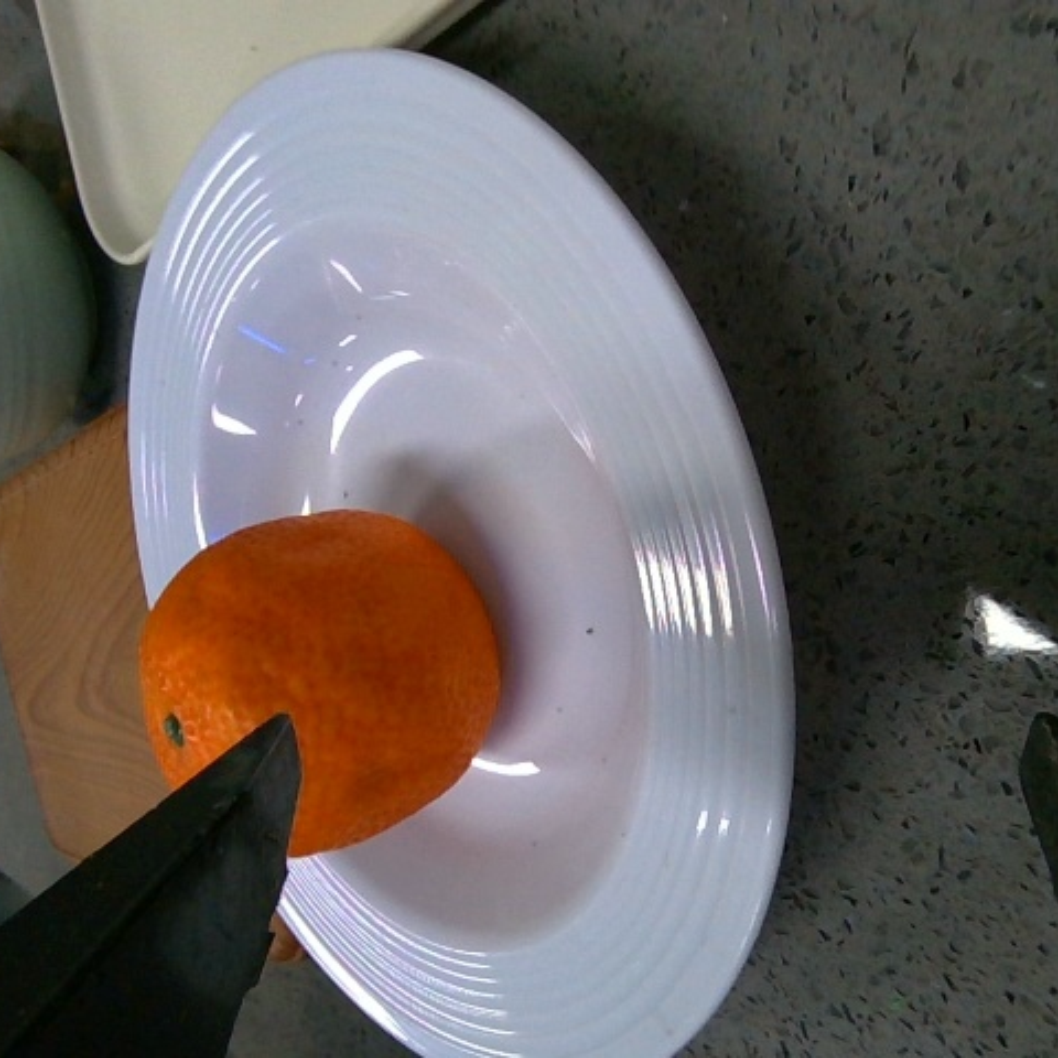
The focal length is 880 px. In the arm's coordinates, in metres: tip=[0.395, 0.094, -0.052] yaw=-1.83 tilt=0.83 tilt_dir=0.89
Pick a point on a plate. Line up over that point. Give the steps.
Plate: at (713, 554)
Spot straight below the gripper: (784, 670)
Error right in the image: about -0.013 m
Error up in the image: about 0.014 m
Image right, in the arm's axes = (cos(yaw), sin(yaw)) = (cos(-1.83), sin(-1.83)) = (-0.256, -0.967)
Image up, in the arm's axes = (-sin(yaw), cos(yaw)) = (0.967, -0.256)
Move = error right * image right + error up * image up = -0.013 * (-0.256, -0.967) + 0.014 * (0.967, -0.256) = (0.017, 0.009) m
New position = tip + move = (0.395, 0.094) + (0.017, 0.009) = (0.412, 0.103) m
Distance to move = sqrt(0.017^2 + 0.009^2) = 0.019 m
Lined up to begin with (within 0.02 m)? 0.019 < 0.02, so yes
